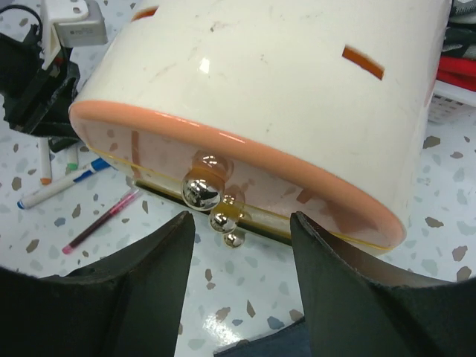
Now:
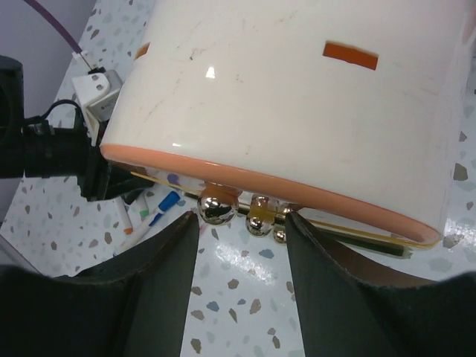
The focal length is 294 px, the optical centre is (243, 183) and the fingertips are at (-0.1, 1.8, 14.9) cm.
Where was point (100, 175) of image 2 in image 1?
[37, 104]
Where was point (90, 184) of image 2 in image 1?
[21, 110]
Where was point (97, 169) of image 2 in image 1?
[36, 96]
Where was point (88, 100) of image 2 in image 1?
[58, 17]
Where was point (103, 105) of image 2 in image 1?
[74, 30]
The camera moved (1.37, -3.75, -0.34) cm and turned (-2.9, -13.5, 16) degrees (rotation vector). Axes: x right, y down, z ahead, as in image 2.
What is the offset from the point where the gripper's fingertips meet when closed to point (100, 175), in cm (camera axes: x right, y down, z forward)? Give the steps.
Match in image 1: (37, 104)
Lens distortion: small
Without the rotation = (37, 104) rotated by (2.9, 13.5, -16) degrees = (112, 143)
Shift in y = 143 - 175 = -32 px
Pixels from centre = 143 - 183 = -40 px
Depth = (focal length * move down - pixels from centre * move ahead) / shift = (294 * (-3.75) - (-40) * (-0.34)) / (-32) = (-1102.5 - 13.6) / (-32) = -1116.1 / (-32) = 34.9 cm
Right of the camera ≈ -17.3 cm
Down from the camera ≈ -0.9 cm
From the fingertips = (right, down, depth) - fingertips = (-17.3, -0.9, 34.9) - (-0.1, 1.8, 14.9) = (-17.2, -2.7, 20.0) cm
Would closing now pinch that exact spot? no
